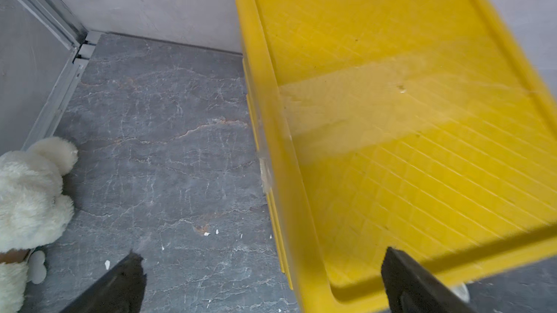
Measured along the approach axis, the fingertips are short of the white plush dog by 12 centimetres.
Relative to my fingers, the white plush dog is on my left.
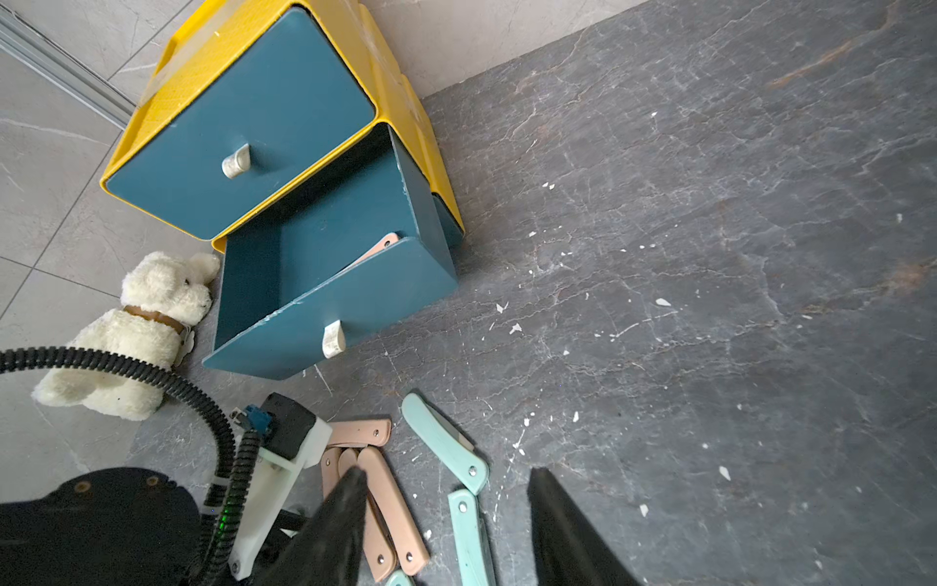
Measured along the approach axis, the fingertips are short of the drawer seen at (288,102) by 17 centimetres.
Relative to my fingers, the drawer seen at (288,102) is on my left.
